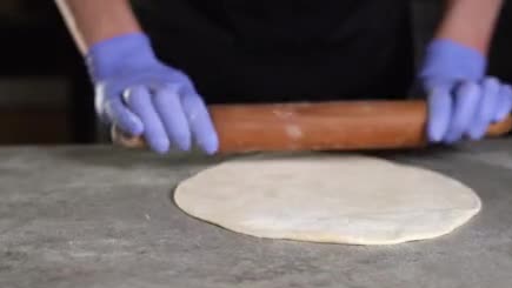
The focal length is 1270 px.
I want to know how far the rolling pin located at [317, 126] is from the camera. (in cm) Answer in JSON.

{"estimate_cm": 131.7}

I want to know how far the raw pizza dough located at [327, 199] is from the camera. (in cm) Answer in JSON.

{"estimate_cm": 128.8}

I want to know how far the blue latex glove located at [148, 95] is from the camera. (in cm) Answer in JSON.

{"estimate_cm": 131.9}

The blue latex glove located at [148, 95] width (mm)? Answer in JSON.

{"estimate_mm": 83}

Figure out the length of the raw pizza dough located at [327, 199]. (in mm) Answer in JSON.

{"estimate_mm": 311}

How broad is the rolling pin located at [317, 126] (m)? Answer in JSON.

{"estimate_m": 0.044}

